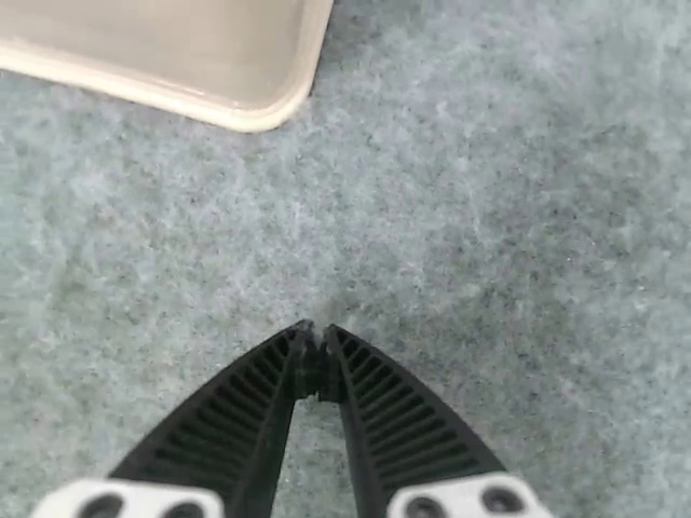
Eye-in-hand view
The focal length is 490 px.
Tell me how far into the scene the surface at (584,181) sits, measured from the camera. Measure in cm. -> ~14.5 centimetres
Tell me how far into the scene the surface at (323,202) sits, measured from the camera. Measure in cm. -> ~13.7 centimetres
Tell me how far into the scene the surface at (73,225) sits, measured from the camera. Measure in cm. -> ~13.1 centimetres
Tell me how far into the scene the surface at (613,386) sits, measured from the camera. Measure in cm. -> ~14.1 centimetres
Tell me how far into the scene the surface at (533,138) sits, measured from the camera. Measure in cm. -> ~14.4 centimetres
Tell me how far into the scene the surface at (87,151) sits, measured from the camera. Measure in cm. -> ~13.2 centimetres
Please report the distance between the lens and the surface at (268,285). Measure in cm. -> ~13.4 centimetres
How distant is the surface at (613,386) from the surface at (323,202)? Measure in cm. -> ~9.9 centimetres
